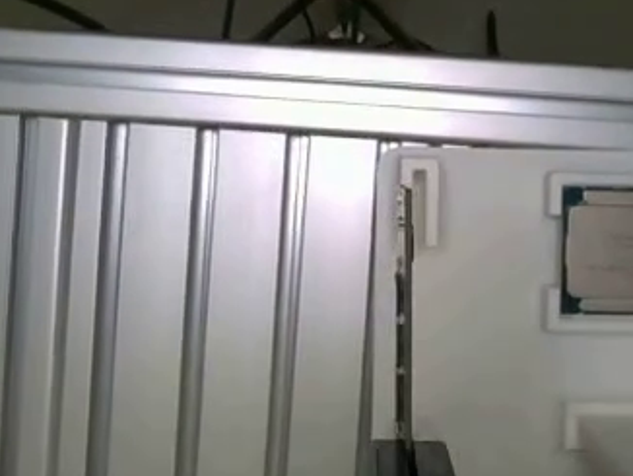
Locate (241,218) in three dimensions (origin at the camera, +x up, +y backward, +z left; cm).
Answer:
(0.9, -33.5, 3.2)

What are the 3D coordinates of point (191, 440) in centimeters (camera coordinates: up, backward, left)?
(-8.7, -34.2, 5.4)

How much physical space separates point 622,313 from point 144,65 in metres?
0.23

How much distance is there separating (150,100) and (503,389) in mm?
197

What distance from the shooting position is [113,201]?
0.34 meters

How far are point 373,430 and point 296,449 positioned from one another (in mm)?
35

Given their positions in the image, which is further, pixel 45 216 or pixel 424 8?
pixel 424 8

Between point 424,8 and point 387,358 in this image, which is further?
point 424,8

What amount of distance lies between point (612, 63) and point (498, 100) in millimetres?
906

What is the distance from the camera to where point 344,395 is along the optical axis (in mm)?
337

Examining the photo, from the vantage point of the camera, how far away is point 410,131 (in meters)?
0.33

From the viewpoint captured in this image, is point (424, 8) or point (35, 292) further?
point (424, 8)

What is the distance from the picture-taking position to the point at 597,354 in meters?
0.32

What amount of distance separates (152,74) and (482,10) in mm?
909

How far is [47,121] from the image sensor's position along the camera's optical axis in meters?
0.34

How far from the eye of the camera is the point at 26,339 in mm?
344

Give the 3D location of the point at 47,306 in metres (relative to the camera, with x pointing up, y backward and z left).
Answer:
(-0.029, -0.343, 0.117)

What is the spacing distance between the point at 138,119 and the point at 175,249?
0.06 m

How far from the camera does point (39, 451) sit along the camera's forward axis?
34.7 centimetres

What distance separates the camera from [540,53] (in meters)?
1.13

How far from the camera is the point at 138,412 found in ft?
1.13
